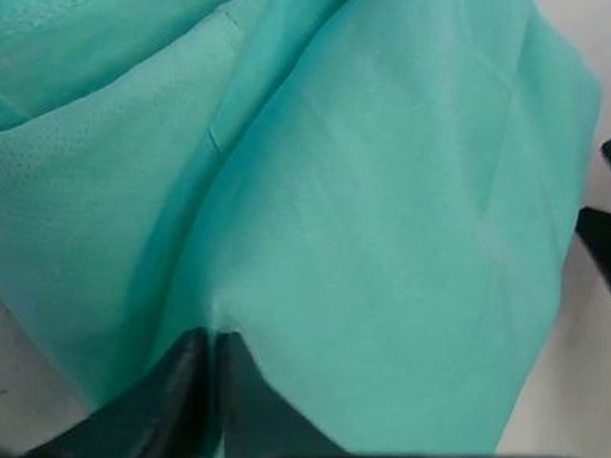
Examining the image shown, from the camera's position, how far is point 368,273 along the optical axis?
0.184 meters

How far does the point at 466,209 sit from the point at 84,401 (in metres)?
0.138

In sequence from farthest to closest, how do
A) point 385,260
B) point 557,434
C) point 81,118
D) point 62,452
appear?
1. point 557,434
2. point 385,260
3. point 81,118
4. point 62,452

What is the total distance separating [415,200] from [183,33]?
0.282 feet

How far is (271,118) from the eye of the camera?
174mm

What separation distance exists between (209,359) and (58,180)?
0.053m

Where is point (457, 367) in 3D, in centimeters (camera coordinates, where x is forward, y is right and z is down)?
(22.1, 5.3, 4.9)

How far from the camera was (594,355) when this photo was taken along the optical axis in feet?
1.448

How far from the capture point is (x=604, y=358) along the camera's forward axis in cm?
45.7

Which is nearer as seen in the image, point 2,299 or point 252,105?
point 2,299

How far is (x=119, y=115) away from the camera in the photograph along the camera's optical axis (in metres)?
0.143

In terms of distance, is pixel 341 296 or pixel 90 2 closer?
pixel 90 2

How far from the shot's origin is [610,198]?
1.450 ft

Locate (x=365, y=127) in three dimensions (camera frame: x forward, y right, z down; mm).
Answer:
(180, 17, -29)

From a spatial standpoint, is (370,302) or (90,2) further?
(370,302)

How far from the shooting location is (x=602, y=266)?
0.374 m

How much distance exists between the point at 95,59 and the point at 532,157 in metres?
0.174

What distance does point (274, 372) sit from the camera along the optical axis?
16.0 cm

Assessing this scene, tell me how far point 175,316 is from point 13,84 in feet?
0.224

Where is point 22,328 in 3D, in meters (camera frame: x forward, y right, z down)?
(0.145, -0.071, 0.025)

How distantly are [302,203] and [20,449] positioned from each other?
0.098 m

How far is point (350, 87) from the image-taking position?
179mm

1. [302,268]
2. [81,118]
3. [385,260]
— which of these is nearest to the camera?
[81,118]
